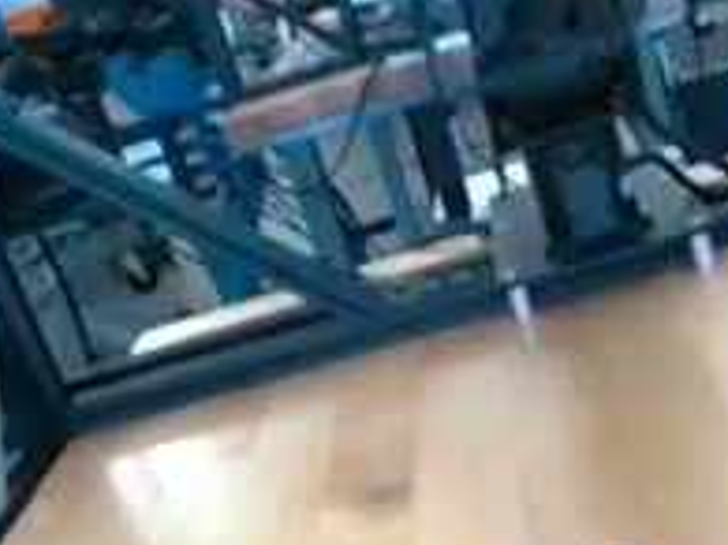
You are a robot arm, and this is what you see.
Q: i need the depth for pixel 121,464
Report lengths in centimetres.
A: Estimated at 67.9cm.
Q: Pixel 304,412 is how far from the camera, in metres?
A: Maybe 0.661m.
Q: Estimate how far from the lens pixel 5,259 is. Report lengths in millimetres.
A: I'd estimate 727mm.
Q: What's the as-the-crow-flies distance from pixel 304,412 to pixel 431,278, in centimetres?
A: Roughly 12.5cm in a straight line.
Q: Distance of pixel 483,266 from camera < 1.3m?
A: yes
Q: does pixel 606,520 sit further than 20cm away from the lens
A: yes
